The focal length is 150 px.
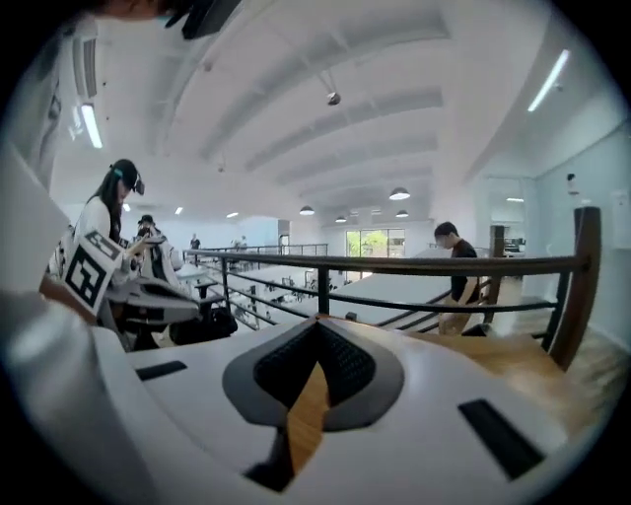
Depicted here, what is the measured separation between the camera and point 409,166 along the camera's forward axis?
425.7cm

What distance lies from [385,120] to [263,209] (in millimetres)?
5170

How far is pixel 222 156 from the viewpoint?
380.9 cm

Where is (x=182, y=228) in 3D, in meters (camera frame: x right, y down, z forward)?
(-5.526, -0.804, 4.959)

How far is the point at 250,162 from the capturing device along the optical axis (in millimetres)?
4524

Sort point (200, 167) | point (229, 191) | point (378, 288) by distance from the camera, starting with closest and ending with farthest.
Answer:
point (378, 288) < point (200, 167) < point (229, 191)

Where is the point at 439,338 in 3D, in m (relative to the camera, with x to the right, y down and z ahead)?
(0.467, 0.347, 0.421)

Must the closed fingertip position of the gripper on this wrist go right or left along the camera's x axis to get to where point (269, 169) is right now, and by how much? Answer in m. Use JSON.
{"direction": "left", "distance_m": 1.724}

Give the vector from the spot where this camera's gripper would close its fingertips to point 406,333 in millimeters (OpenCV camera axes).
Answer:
(379, 302, 405)

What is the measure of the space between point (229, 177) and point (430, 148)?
6.858m

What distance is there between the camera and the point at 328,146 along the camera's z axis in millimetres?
3882

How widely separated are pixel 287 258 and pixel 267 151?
14.732 feet

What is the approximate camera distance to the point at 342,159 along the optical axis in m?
4.471

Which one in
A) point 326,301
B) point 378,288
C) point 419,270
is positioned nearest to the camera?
point 419,270

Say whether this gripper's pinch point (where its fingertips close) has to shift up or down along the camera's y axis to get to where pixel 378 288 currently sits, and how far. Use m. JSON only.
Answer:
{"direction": "down", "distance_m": 0.586}

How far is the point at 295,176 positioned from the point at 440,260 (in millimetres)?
5973

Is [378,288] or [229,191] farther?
[229,191]

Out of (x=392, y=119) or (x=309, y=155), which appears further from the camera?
(x=309, y=155)

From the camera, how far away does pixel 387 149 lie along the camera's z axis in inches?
145.68

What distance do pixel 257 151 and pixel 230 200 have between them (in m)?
2.330

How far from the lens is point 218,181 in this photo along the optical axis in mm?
4849

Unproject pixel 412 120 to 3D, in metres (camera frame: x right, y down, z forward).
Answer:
(2.267, -2.996, 2.520)

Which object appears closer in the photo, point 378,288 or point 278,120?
point 378,288

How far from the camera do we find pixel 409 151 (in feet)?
11.786

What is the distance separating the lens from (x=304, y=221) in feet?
21.655

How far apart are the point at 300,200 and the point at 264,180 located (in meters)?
1.784

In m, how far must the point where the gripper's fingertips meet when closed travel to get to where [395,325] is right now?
2.553
